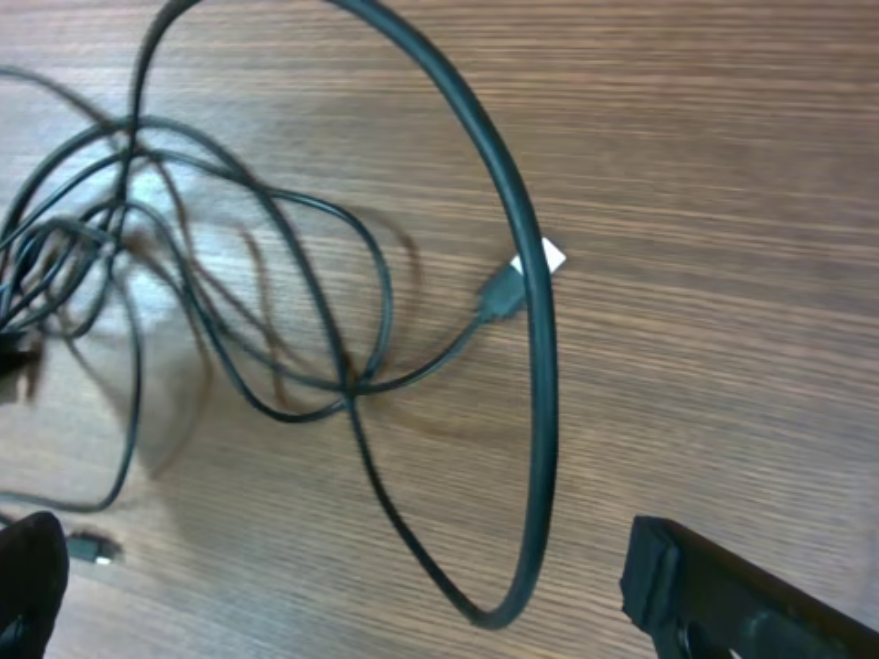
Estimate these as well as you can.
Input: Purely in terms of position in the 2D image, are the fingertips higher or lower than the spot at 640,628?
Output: higher
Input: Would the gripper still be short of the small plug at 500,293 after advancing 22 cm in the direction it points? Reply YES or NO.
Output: NO
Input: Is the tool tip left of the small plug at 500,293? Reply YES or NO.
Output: YES
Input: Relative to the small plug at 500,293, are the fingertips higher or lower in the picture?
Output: lower
